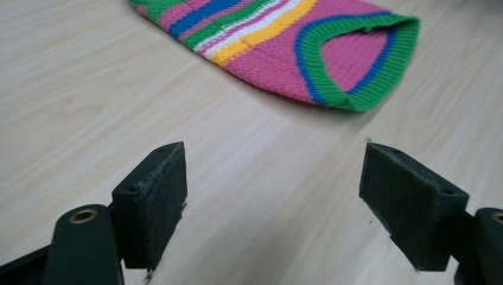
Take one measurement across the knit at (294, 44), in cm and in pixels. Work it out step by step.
Actual size ≈ 21.3 cm
Endpoints: (154, 21), (406, 64)
Size in the image = √((406 - 154)² + (64 - 21)²) = 256 px
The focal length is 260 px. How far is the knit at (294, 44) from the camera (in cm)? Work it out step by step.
Depth = focal length · actual size / size in the image = 260 · 21.3 / 256 = 21.6 cm
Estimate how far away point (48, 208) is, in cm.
13.3
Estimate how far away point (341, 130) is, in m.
0.175
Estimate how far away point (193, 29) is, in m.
0.211
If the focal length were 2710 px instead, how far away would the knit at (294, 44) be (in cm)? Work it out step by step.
Depth = focal length · actual size / size in the image = 2710 · 21.3 / 256 = 225.5 cm
